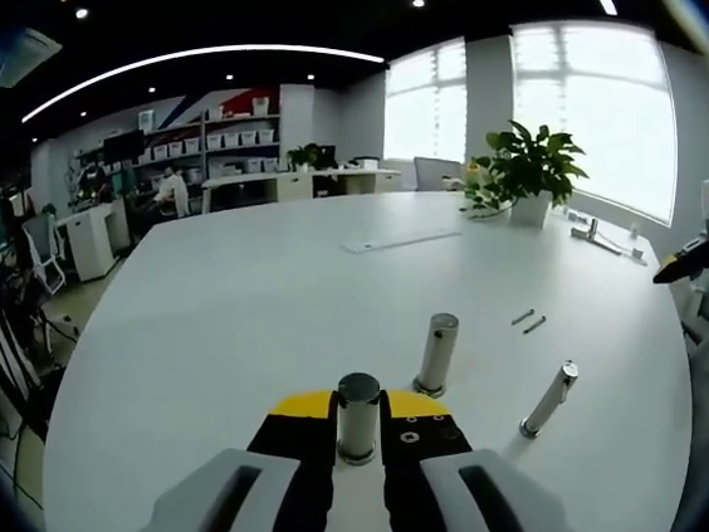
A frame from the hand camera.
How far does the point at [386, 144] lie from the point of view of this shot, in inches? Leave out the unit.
157.1
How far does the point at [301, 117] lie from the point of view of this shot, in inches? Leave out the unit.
179.8
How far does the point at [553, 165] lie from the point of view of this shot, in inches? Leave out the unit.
25.6
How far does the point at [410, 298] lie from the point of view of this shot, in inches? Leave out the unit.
12.5
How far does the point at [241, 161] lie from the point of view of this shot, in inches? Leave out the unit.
170.0
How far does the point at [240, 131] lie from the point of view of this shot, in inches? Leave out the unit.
164.5
